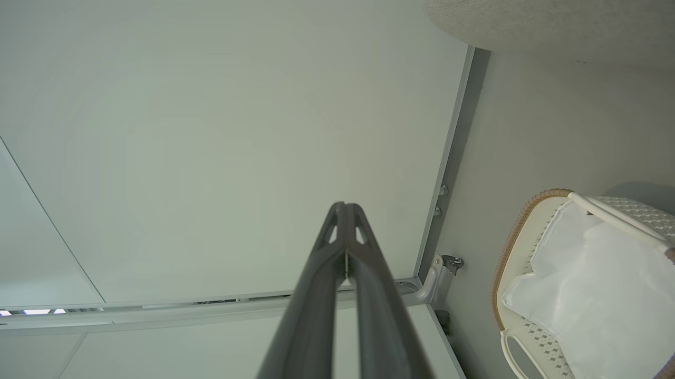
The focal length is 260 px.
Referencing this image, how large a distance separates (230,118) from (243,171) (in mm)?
157

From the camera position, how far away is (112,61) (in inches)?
23.07

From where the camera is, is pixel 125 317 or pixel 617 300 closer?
pixel 617 300

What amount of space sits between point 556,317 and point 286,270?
820 mm

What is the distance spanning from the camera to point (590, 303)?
0.419 metres

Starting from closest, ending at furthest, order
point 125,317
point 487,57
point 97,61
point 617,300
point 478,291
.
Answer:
point 617,300, point 97,61, point 487,57, point 478,291, point 125,317

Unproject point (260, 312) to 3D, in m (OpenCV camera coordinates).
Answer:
(-0.288, 0.394, 0.976)

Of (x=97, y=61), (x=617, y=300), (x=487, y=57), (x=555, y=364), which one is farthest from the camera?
(x=487, y=57)

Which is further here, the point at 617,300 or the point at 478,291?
the point at 478,291

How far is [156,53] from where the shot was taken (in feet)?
1.957

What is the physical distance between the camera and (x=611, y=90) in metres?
0.413

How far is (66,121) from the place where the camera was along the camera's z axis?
635 mm

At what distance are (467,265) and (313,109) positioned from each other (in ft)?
2.303

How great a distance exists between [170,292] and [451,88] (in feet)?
4.048

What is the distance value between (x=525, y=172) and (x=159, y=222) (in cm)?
106.6

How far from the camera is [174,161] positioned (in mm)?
732

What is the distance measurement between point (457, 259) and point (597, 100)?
0.599 m

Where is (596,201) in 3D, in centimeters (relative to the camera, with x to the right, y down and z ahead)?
(31.9, -0.9, 30.7)

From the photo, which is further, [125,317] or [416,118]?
[125,317]

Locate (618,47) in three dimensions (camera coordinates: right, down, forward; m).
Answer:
(0.221, -0.127, 0.187)

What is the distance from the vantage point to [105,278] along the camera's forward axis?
3.109 ft

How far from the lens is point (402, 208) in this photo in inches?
36.44

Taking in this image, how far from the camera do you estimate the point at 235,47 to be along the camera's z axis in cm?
61.5
